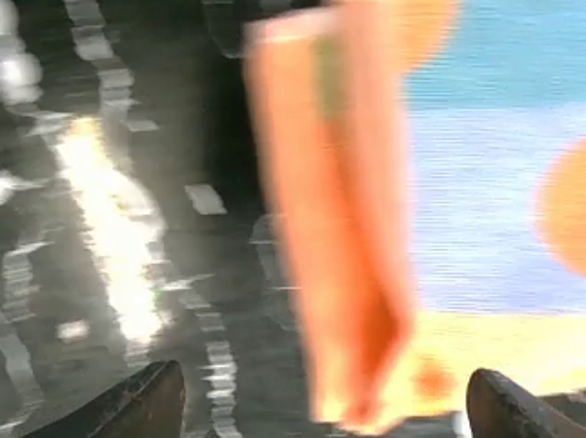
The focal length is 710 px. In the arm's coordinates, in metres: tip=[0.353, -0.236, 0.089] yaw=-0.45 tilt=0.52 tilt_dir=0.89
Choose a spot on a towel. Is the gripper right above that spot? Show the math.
Towel: at (568, 177)
Where the gripper would land: (299, 286)
Gap right in the image ≈ 0.076 m
Gap up in the image ≈ 0.032 m
Image right, in the arm's axes = (cos(yaw), sin(yaw)) = (cos(-0.45), sin(-0.45)) = (0.900, -0.435)
Image up, in the arm's axes = (-sin(yaw), cos(yaw)) = (0.435, 0.900)
Move = gap right × image right + gap up × image up = 0.076 × (0.900, -0.435) + 0.032 × (0.435, 0.900) = (0.082, -0.004) m
Target = tip + move = (0.353, -0.236) + (0.082, -0.004) = (0.435, -0.240) m
Distance to move = √(0.082² + (-0.004)²) = 0.082 m
Lined up (within 0.02 m)? 0.082 ≥ 0.02, so no
